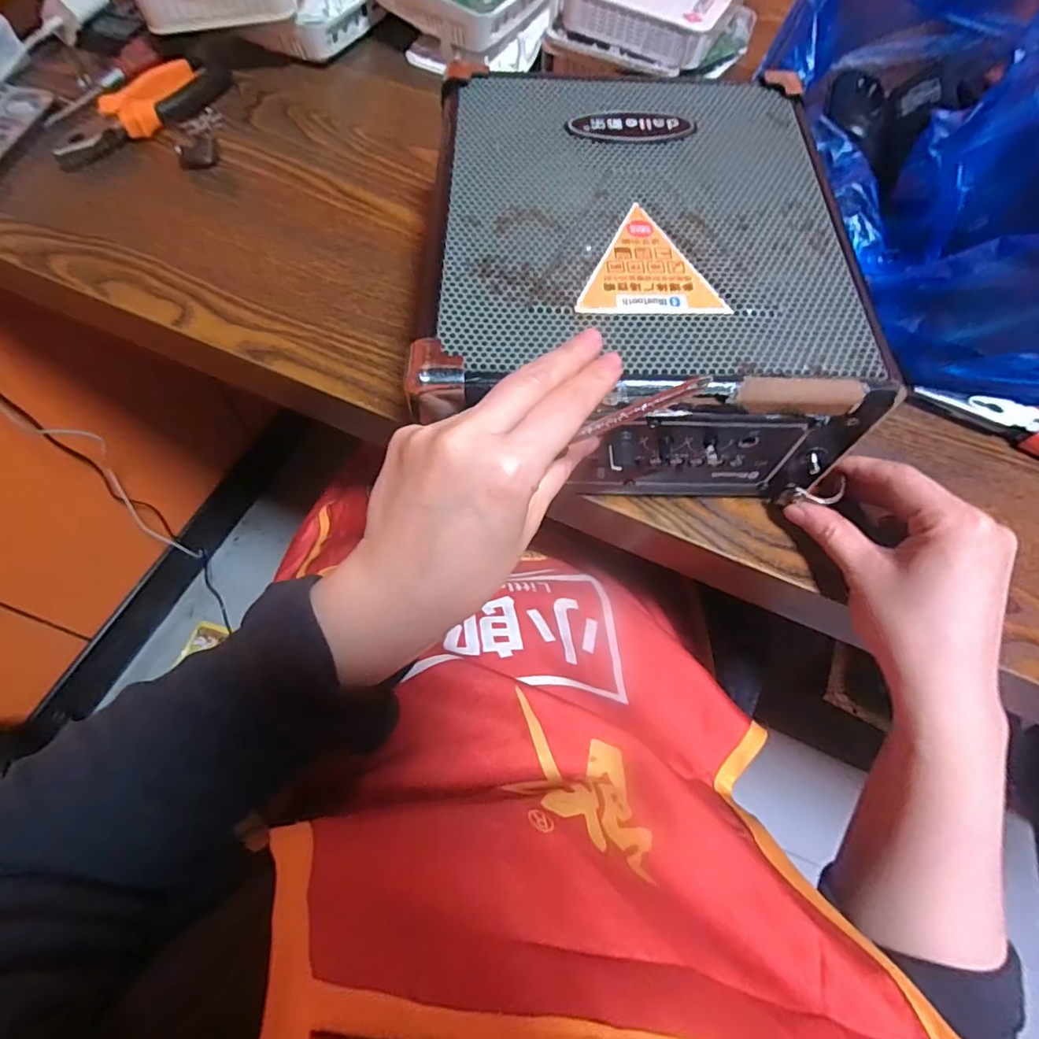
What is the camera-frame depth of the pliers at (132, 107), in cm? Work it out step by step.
Edges: (52, 152), (215, 149)
Physical size across the line of sight ~ 12.7 cm
Size in pixels = sqrt((215 - 52)**2 + (152 - 149)**2) = 163 px
Focal length ~ 560 px
Depth = focal length * physical size / size in pixels = 560 * 12.7 / 163 = 43.6 cm
